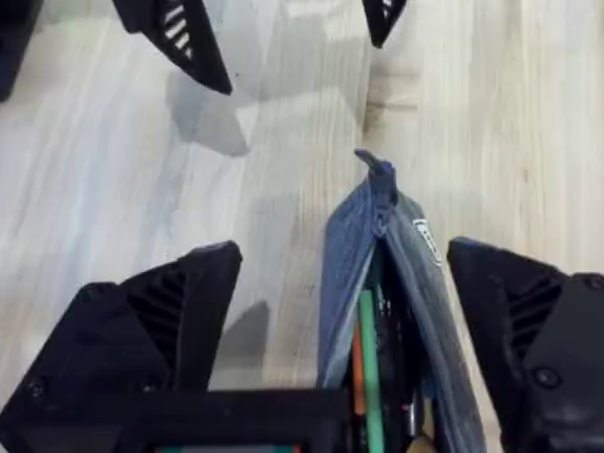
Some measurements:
How far do you reckon the point at (561, 254) is from the point at (400, 134) in millimeters? A rough figure will do. Say it as you would aloud.
Answer: One hundred sixty-eight millimetres
Is the point at (321, 331) more distant from the camera than 600 millimetres? Answer yes or no.
Answer: No
Does the point at (500, 125) sit beyond the 300 millimetres mark from the camera? Answer yes or no.
Answer: Yes
Guess how far the point at (249, 276) is from the lens. [millimeters] A rough figure will do. Say it as you would aloud.
Answer: Three hundred fifty-nine millimetres
